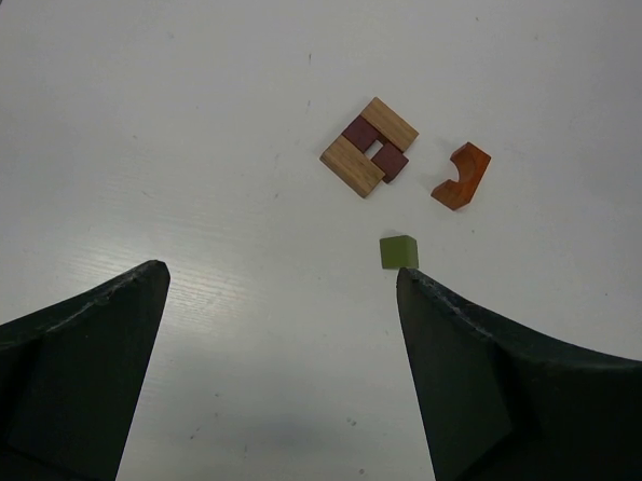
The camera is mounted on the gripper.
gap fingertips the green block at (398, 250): 0.269 metres
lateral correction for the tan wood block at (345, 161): right
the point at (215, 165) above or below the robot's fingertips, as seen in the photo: above
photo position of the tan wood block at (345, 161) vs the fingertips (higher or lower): higher
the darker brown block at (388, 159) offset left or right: right by 0.095 metres
